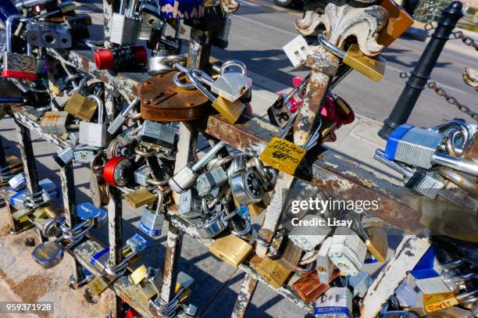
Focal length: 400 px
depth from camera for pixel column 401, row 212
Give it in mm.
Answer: Looks like 362 millimeters.
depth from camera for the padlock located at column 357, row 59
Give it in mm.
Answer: Looks like 324 millimeters.
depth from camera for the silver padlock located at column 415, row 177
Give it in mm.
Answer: Looks like 369 millimeters.
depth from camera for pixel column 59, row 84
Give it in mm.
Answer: Looks like 628 millimeters.
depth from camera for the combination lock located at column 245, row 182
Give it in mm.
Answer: Looks like 419 millimeters.
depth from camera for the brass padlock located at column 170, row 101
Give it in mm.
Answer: Looks like 404 millimeters.
